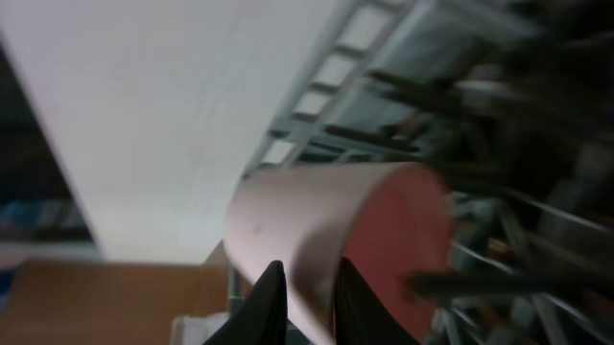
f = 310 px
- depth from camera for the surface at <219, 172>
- 22.4 inches
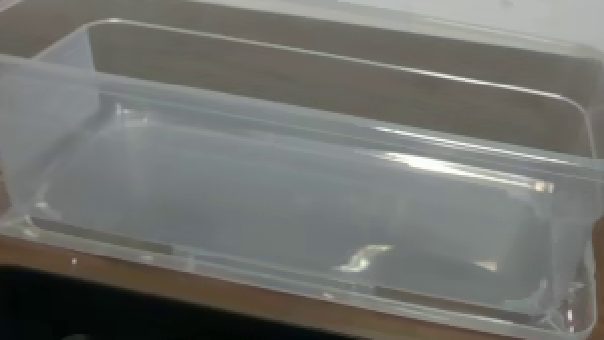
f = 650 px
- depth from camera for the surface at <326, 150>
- 11.3 inches
